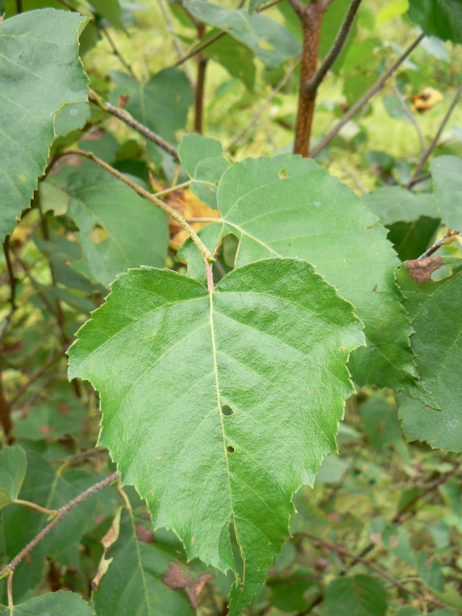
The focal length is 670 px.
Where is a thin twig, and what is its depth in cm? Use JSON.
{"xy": [152, 200], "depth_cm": 15.0}
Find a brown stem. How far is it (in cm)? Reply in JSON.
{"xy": [364, 99], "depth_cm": 21.4}
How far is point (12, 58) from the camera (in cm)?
13.2
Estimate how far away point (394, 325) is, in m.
0.132
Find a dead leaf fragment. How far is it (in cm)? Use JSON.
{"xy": [106, 545], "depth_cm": 15.6}
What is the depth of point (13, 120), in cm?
12.8
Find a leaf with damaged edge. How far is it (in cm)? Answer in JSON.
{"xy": [325, 242], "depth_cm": 13.9}
